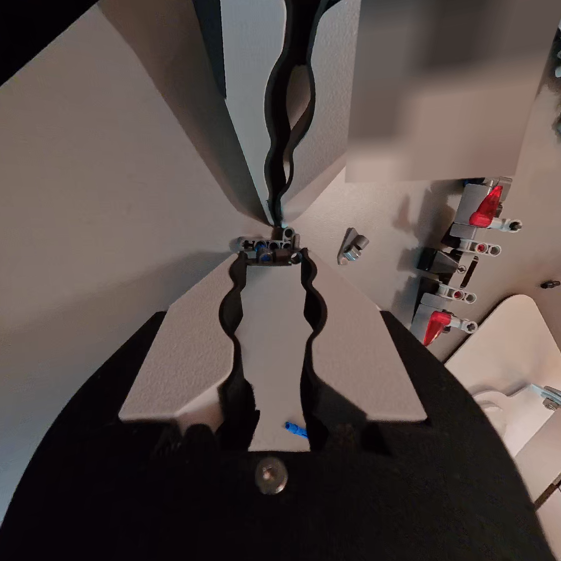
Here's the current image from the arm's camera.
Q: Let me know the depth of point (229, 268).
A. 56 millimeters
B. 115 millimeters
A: B.
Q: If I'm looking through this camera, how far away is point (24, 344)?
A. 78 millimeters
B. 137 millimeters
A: B.
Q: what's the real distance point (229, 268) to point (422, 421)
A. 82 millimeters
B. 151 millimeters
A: A.
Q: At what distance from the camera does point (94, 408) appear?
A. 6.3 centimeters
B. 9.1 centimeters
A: A.
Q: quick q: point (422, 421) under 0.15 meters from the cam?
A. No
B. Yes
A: B.
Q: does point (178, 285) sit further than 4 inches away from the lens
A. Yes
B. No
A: A.
